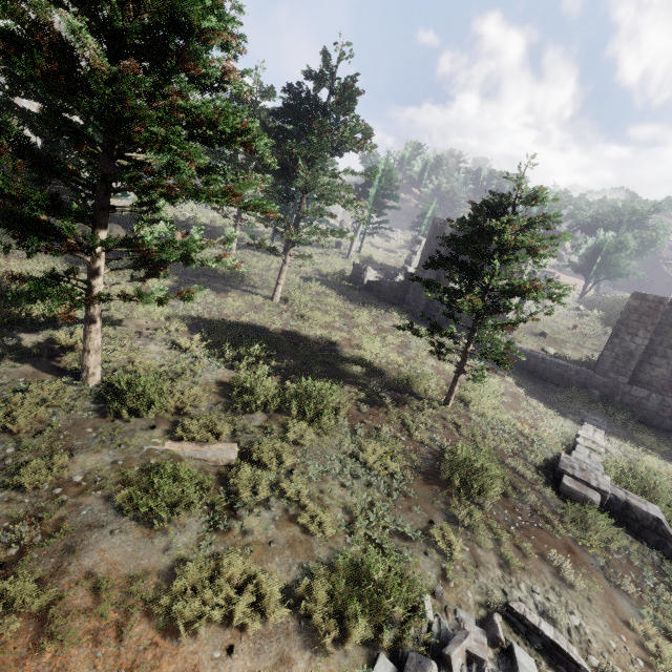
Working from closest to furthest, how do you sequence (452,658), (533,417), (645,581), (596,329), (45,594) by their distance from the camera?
(45,594) → (452,658) → (645,581) → (533,417) → (596,329)

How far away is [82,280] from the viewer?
7.69 metres

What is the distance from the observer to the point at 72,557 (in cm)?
465

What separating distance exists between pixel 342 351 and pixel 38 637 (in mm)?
11148

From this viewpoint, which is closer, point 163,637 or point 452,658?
point 163,637

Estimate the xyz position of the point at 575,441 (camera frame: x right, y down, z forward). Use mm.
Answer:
(8641, 3801, 12102)

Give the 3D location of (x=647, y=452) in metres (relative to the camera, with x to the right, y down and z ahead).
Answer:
(12.41, 4.63, 13.40)

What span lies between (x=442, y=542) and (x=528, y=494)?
3.49 meters

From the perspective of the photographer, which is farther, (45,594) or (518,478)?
(518,478)

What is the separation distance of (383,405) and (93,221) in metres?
9.17

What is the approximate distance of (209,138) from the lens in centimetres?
661

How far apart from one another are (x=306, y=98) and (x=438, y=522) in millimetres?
16268

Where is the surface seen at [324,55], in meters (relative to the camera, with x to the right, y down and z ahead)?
(-0.48, -12.20, 14.59)

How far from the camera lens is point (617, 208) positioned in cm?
4788

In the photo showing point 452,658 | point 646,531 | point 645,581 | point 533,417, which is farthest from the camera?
point 533,417

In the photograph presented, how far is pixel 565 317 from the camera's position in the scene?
31109 mm

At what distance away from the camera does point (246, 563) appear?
5.25m

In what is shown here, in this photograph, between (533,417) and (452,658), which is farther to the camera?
(533,417)

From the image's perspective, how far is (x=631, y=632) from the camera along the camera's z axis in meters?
6.16

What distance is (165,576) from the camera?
15.8ft

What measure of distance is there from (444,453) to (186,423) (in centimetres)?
685

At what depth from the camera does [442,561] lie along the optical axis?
6.53 m

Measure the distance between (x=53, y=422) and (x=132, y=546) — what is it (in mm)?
3531
